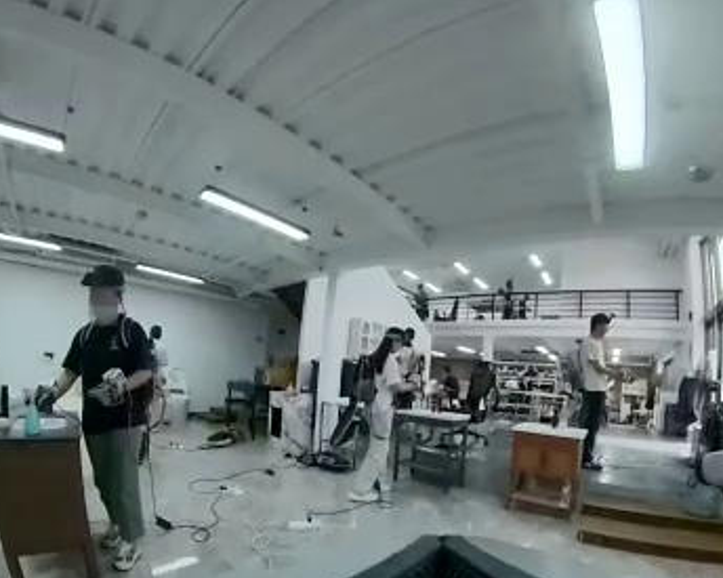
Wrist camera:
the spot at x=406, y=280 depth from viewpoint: 6.92 m
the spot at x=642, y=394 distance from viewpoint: 4.73 m
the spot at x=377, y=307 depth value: 6.18 m
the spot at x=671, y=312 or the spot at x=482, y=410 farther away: The spot at x=671, y=312
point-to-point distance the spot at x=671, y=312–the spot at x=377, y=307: 6.19 m
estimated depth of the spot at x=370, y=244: 4.35 m
